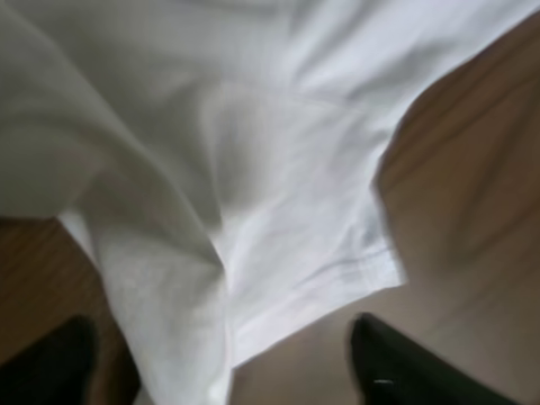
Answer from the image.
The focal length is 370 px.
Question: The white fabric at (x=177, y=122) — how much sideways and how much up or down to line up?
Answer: Approximately 1.5 cm to the left and 4.1 cm up.

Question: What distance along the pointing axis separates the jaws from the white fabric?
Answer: 5.6 cm.

